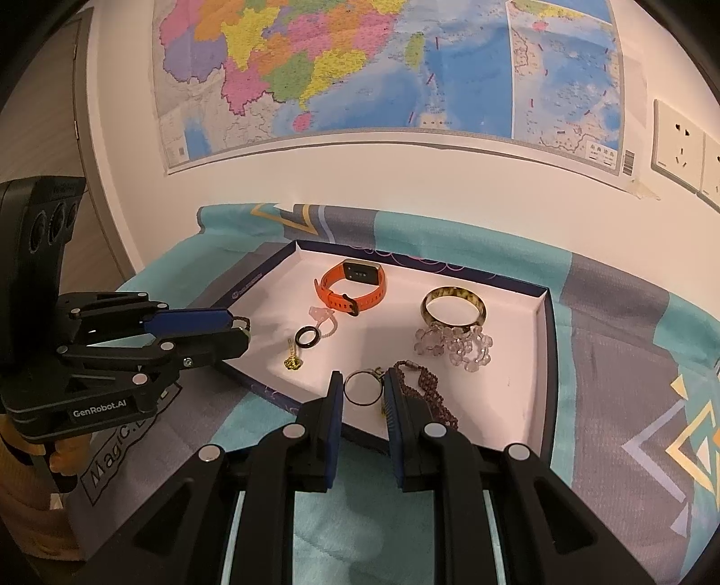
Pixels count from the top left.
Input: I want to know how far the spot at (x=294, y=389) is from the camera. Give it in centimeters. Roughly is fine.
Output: 20
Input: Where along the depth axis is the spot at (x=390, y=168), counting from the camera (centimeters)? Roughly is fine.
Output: 32
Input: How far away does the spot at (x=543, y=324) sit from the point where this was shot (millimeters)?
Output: 212
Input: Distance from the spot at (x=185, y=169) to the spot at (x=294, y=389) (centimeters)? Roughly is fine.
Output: 63
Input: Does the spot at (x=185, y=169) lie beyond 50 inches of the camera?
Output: no
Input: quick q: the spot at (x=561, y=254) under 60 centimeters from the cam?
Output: yes
